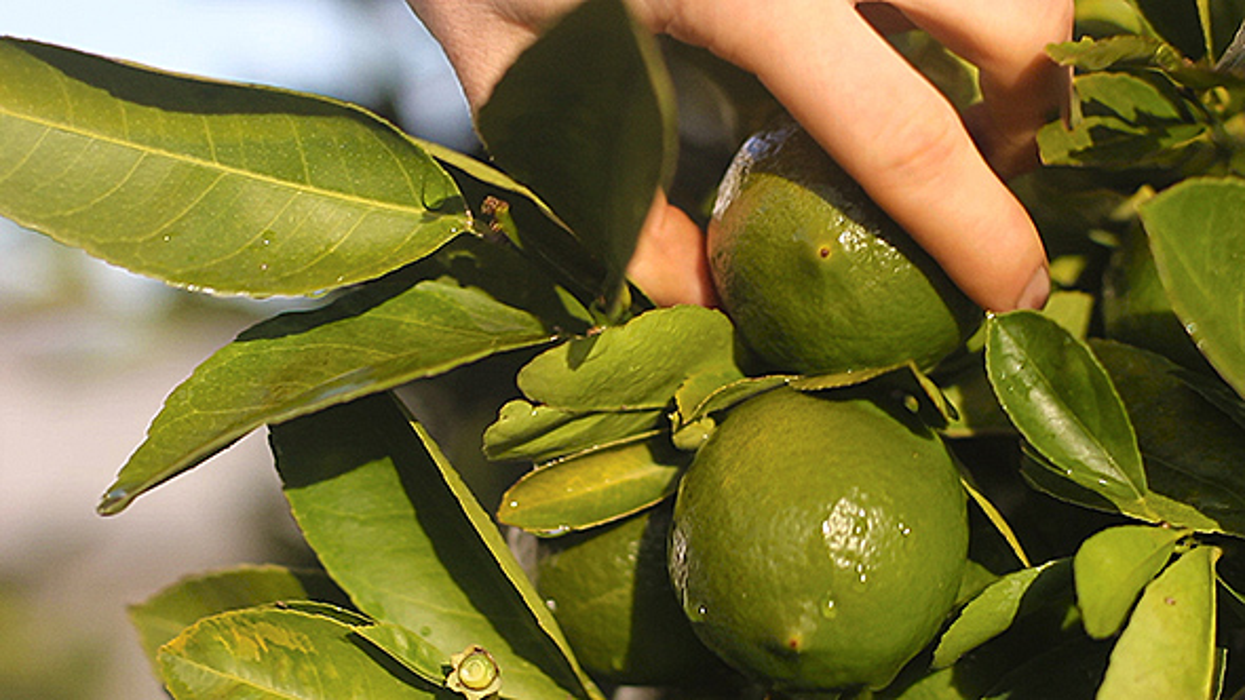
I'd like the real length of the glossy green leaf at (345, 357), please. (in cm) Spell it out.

ten centimetres

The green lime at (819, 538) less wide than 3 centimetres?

no

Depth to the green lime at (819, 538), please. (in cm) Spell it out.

twenty-six centimetres

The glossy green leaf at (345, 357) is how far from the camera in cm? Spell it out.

twenty-eight centimetres

